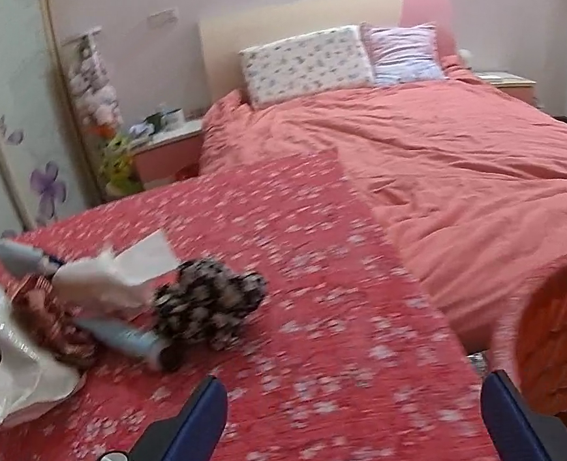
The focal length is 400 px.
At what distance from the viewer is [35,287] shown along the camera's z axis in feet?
0.818

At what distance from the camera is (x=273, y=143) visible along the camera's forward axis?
1.422 meters

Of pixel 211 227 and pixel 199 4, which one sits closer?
pixel 211 227

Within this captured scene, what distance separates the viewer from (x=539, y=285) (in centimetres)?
25.1

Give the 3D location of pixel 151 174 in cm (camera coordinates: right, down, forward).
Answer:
(-70.4, -30.1, 204.4)

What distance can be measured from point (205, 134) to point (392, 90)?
91.6 cm

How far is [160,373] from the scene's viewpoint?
0.244 m

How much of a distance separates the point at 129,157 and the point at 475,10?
2253 mm

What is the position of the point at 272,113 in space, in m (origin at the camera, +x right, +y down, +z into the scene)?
(-0.063, -0.536, 1.813)

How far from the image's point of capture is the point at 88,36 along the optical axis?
6.005ft

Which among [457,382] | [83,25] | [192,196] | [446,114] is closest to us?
[457,382]

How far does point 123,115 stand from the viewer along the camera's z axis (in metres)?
2.189

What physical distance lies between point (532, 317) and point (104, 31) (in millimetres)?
2433

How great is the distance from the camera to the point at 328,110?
173.4 centimetres

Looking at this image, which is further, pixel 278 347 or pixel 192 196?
pixel 192 196

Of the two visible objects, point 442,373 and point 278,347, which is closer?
point 442,373

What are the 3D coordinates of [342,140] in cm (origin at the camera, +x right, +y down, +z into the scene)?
(19.6, -31.0, 135.5)

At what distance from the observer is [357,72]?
1967 mm

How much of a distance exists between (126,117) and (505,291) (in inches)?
87.30

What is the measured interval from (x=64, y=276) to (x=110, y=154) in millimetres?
2017

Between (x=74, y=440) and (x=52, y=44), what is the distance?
2414 mm

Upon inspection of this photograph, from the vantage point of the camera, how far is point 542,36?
2.173 m

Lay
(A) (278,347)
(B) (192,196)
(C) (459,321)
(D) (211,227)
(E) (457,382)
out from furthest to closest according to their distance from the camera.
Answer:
(C) (459,321), (B) (192,196), (D) (211,227), (A) (278,347), (E) (457,382)
